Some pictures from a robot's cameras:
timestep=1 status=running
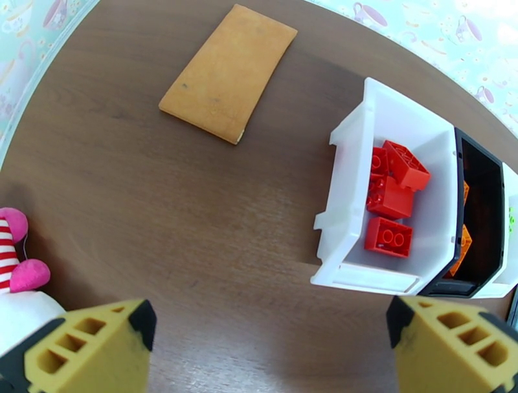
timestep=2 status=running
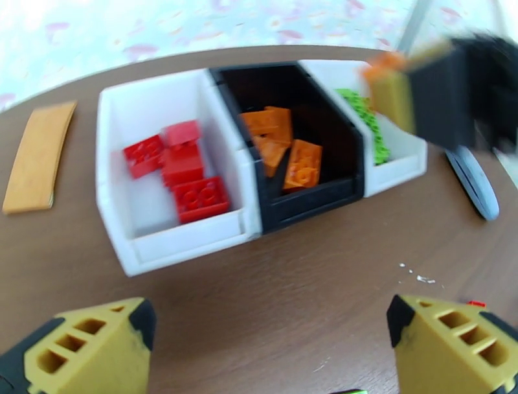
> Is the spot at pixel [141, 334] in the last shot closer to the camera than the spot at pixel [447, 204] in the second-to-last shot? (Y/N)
Y
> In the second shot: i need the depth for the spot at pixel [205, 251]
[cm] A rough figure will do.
21 cm
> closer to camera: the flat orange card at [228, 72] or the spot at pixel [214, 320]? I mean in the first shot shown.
the spot at pixel [214, 320]
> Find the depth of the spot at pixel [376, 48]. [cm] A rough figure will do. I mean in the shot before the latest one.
34 cm
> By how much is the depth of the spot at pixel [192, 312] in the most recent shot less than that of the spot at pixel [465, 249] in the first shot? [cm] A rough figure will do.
6 cm
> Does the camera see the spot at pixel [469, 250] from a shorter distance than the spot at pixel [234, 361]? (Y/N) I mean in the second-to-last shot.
N
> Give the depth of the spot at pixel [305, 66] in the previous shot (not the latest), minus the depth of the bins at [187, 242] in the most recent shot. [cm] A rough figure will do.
9 cm
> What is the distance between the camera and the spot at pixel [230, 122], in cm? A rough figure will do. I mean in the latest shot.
23 cm
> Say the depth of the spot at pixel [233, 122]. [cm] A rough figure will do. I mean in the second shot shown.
23 cm
